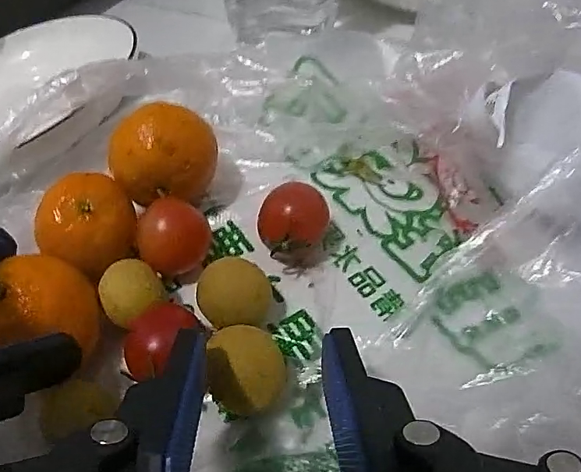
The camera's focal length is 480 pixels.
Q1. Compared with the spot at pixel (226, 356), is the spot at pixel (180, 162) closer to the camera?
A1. No

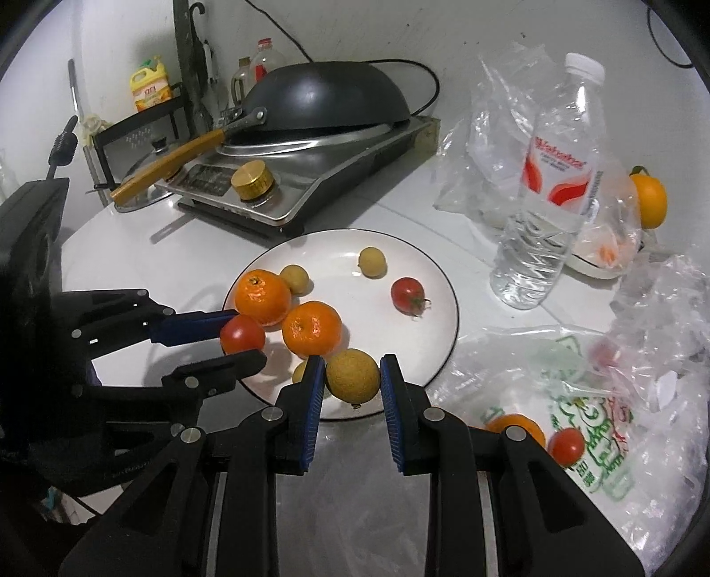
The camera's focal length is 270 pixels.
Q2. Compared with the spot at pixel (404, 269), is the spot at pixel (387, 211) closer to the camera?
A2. No

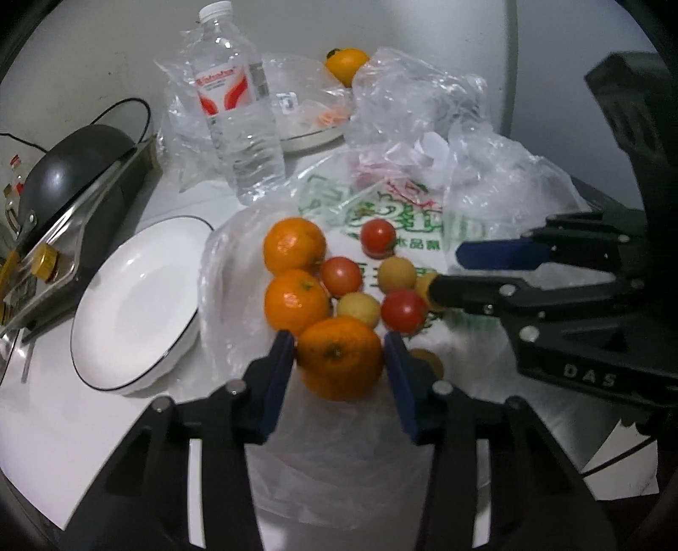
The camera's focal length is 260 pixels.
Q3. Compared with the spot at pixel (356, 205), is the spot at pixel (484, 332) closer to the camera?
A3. Yes

